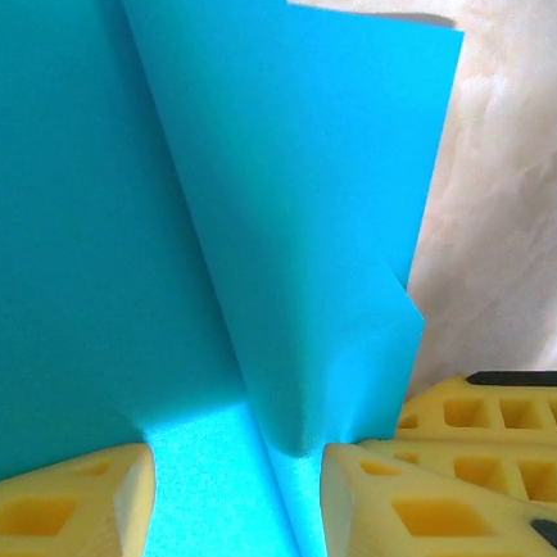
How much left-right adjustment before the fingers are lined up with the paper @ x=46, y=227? 2.5 centimetres to the left
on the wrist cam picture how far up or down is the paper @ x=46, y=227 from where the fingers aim 4.9 centimetres up
